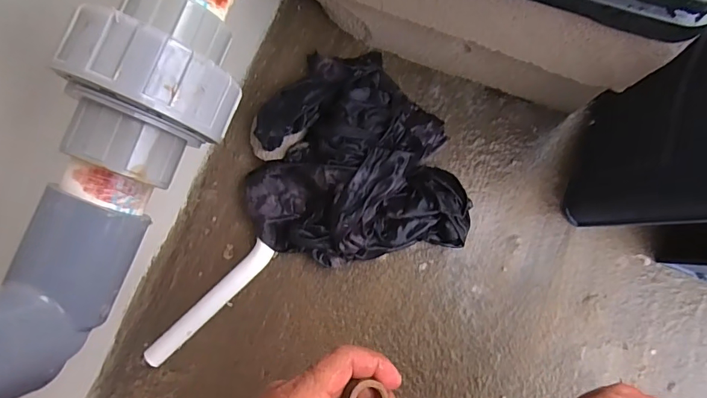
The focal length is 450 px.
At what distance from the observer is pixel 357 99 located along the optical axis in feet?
1.366

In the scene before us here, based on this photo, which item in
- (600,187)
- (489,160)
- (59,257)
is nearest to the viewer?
(59,257)

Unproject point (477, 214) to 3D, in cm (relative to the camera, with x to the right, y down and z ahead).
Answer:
(12.6, 1.6, 45.8)

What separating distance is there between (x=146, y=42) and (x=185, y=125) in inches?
1.21

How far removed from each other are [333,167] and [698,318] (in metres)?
0.387

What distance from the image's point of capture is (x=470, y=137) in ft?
1.532

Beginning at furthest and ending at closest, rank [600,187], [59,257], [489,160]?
[489,160], [600,187], [59,257]

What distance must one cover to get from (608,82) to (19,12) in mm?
381

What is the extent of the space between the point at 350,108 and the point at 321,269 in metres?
0.165

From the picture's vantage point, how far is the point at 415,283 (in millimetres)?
456

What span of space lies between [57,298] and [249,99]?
0.342 m

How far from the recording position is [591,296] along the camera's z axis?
17.61 inches

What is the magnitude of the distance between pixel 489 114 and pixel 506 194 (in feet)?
0.277

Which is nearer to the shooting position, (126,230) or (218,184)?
(126,230)

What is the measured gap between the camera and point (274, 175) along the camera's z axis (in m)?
0.451

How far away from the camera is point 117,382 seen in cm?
46.4

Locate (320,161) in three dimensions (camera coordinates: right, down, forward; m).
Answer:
(-0.032, -0.036, 0.431)

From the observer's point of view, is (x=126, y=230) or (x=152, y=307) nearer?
(x=126, y=230)

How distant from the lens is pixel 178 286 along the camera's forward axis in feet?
1.544

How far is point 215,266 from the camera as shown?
0.471 metres

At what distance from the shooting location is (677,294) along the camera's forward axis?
1.459 feet

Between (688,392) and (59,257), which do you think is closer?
(59,257)

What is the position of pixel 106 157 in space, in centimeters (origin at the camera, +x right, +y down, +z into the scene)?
(-9.2, -1.6, 16.9)
